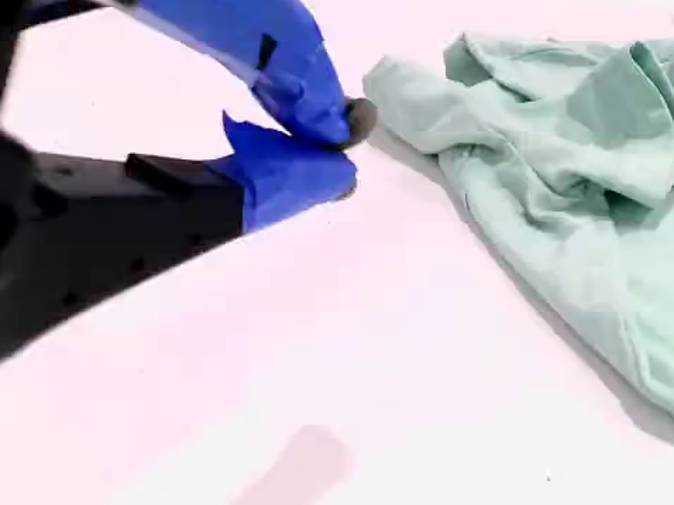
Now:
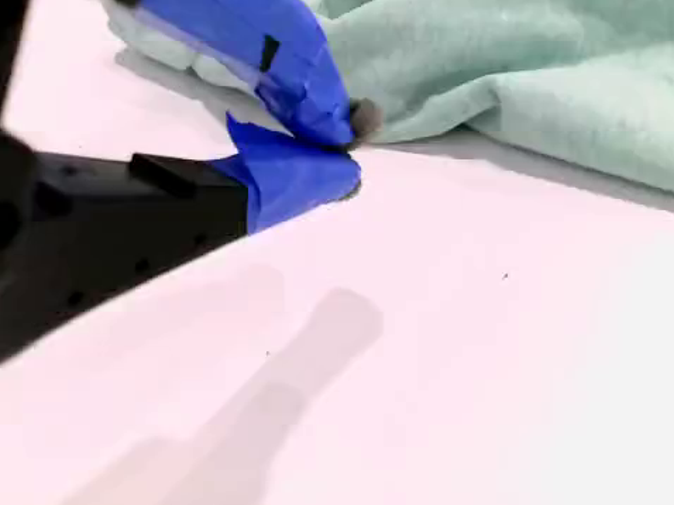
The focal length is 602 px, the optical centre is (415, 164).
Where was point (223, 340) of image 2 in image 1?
[480, 367]
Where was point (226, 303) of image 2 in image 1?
[476, 327]
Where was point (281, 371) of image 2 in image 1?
[550, 412]
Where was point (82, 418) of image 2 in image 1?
[350, 431]
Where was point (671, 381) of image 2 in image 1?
out of view
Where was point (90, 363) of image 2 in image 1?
[352, 373]
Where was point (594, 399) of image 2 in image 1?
out of view
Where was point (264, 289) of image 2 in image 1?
[514, 316]
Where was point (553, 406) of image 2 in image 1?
out of view
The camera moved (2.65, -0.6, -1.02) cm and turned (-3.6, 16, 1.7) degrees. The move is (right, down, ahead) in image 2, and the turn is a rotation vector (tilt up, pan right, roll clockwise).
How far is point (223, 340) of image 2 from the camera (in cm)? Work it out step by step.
Same point in image 1: (480, 367)
Lens distortion: too large to triangulate
Estimated depth ≈ 16.8 cm
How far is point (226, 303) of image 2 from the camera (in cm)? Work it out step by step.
Same point in image 1: (476, 327)
Lens distortion: too large to triangulate
Estimated depth ≈ 18.1 cm
